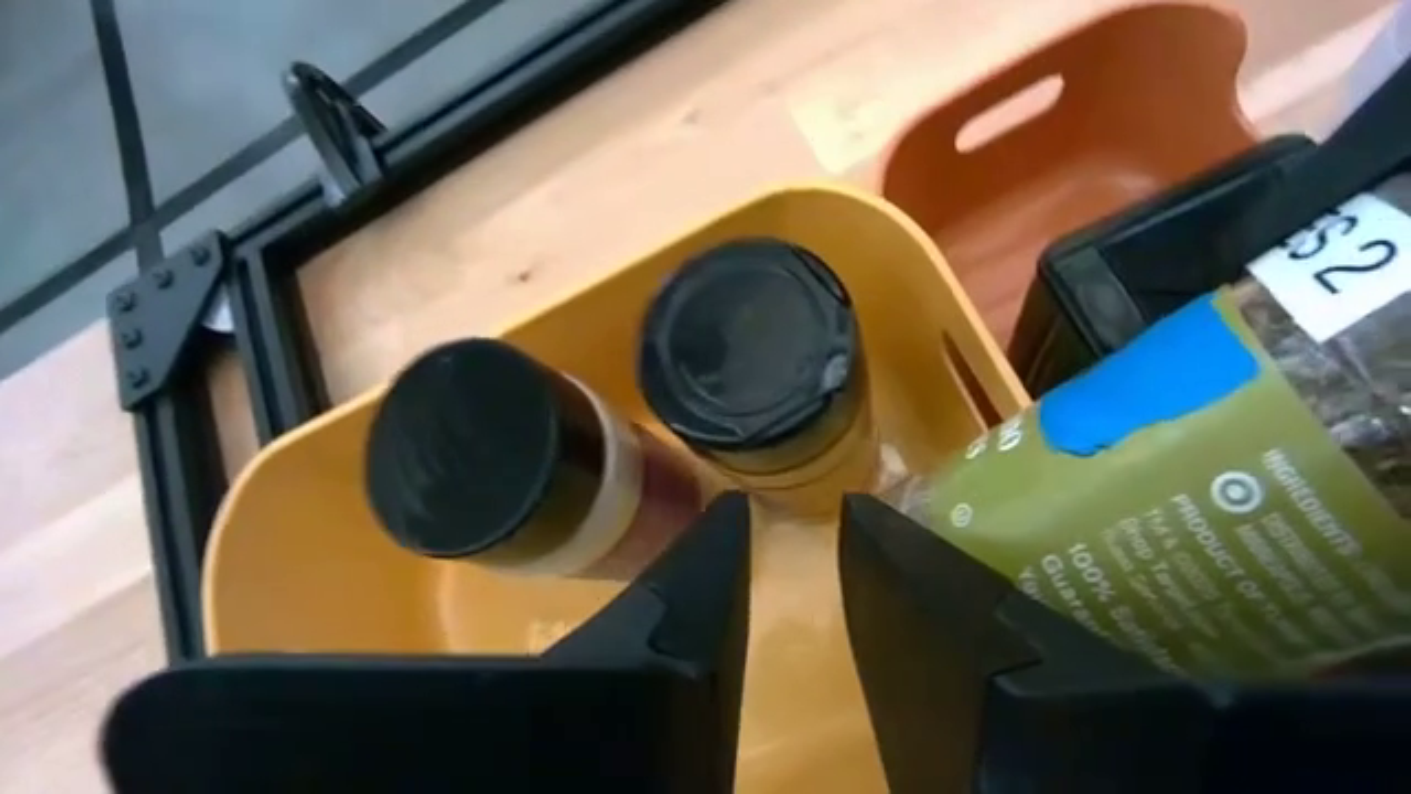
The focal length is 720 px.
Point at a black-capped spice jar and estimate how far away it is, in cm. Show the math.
Pixel: (521, 484)
Opposite edges: (482, 563), (578, 385)
Span in the image = √((578 − 482)² + (563 − 385)²) = 202 px
Real span ≈ 4.0 cm
Depth = focal length × real span ÷ span in the image = 720 × 4.0 ÷ 202 = 14.3 cm
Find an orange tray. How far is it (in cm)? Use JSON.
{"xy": [311, 587], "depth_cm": 21.2}
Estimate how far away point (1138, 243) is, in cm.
14.6
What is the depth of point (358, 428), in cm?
19.8
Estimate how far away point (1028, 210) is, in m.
0.237
